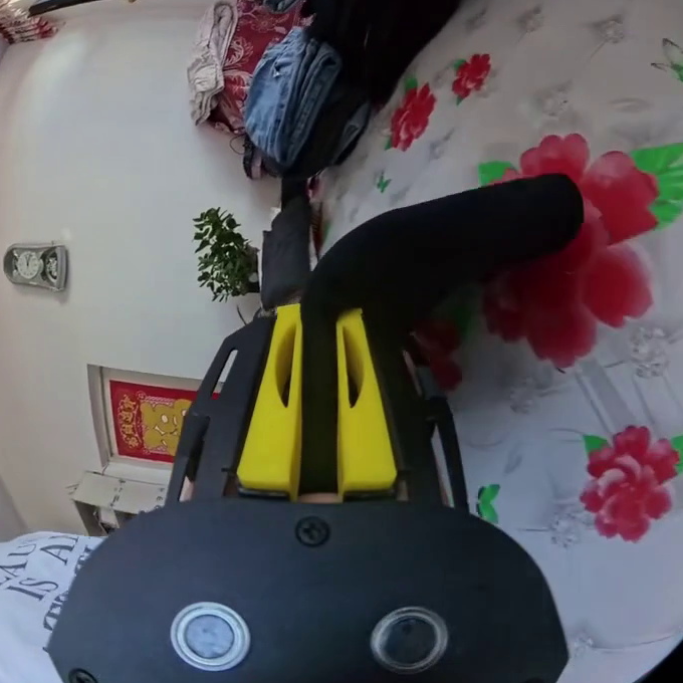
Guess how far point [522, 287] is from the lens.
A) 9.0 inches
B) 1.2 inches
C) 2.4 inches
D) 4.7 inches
A) 9.0 inches

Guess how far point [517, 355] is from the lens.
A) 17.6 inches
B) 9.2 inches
B) 9.2 inches

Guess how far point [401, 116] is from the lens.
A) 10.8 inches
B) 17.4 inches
B) 17.4 inches

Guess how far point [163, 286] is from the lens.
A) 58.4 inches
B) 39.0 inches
A) 58.4 inches

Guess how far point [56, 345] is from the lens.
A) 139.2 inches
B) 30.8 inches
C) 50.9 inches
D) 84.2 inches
C) 50.9 inches

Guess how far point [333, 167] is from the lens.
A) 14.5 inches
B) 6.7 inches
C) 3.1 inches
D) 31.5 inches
D) 31.5 inches

